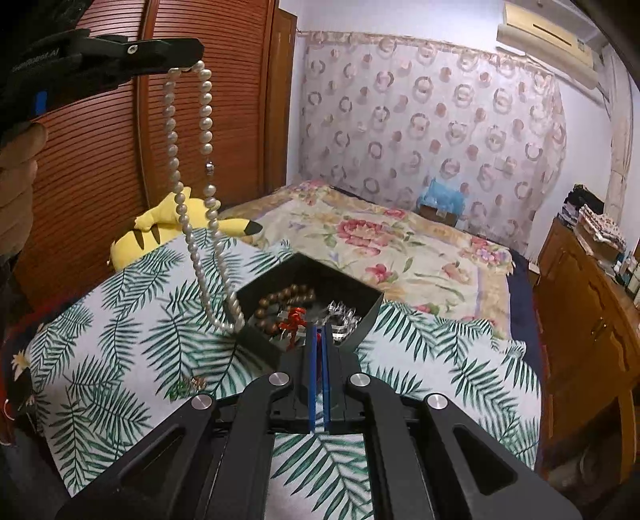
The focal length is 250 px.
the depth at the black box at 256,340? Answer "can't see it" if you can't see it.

From where the picture was taken, the black box at 256,340 is about 23.3 centimeters away.

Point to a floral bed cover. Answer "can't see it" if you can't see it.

400,248

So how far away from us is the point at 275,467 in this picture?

The point at 275,467 appears at a camera distance of 16.4 centimeters.

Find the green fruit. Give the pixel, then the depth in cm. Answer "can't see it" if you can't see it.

can't see it

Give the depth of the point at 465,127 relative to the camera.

The point at 465,127 lies at roughly 140.2 centimeters from the camera.

